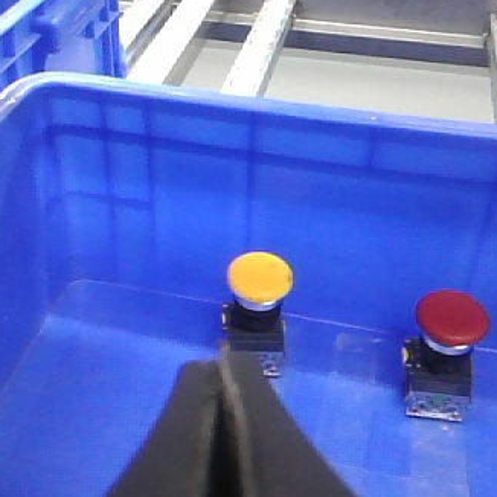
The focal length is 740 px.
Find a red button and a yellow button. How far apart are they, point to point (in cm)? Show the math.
Red button: pixel (452, 317), depth ~ 39.2 cm
Yellow button: pixel (259, 275), depth ~ 41.5 cm
Offset in the image plane ~ 10.1 cm
Depth offset = 41.5 - 39.2 = 2.3 cm
Distance = sqrt(offset in the image plane**2 + depth offset**2) = sqrt(10.1**2 + 2.3**2) = 10.4 cm
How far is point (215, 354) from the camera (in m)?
0.47
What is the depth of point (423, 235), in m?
0.43
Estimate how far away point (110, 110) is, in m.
0.43
